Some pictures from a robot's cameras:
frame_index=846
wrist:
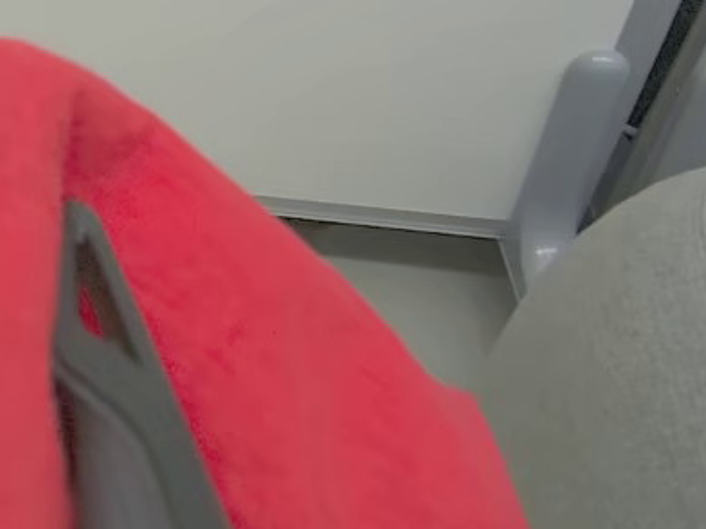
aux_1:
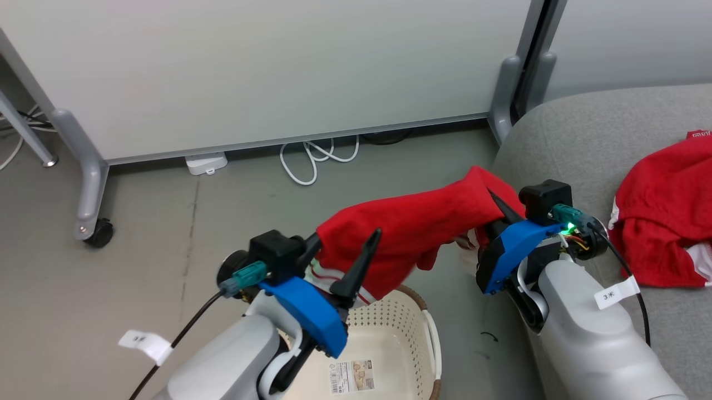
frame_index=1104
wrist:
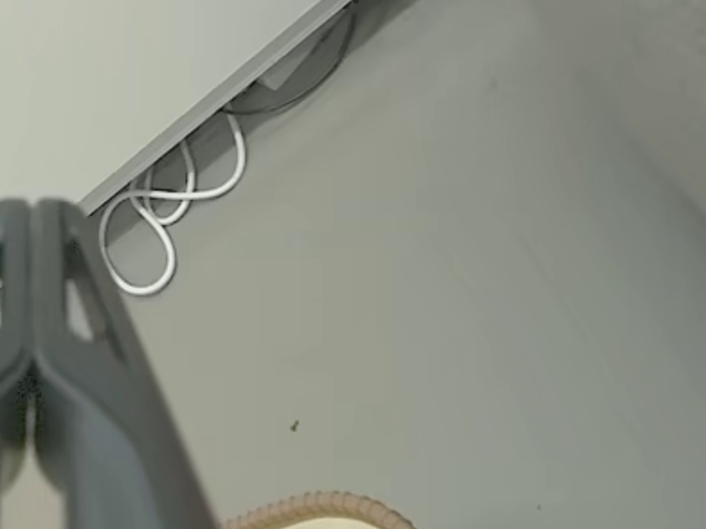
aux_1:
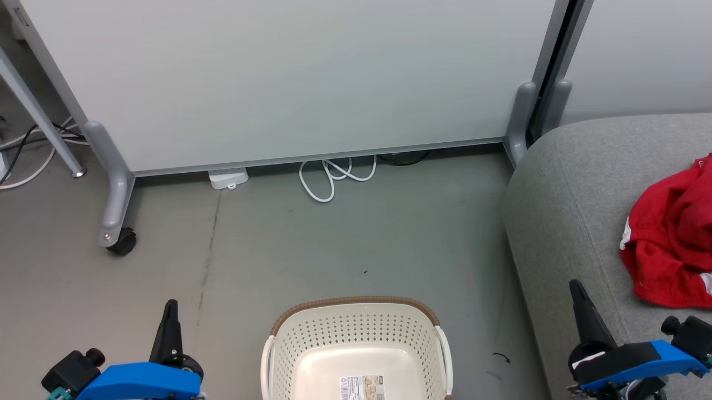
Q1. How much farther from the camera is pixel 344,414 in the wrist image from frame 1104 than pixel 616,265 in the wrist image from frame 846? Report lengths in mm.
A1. 245 mm

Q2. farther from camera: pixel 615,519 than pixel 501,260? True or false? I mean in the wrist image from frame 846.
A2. false

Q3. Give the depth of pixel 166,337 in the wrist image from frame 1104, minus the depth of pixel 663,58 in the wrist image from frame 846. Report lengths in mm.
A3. 109 mm

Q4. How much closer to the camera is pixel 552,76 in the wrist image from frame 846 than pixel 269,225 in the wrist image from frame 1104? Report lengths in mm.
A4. 118 mm

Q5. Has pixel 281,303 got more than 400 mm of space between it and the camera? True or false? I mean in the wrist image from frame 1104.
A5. true

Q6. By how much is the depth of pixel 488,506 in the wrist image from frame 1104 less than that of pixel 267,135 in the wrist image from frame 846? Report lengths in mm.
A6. 123 mm

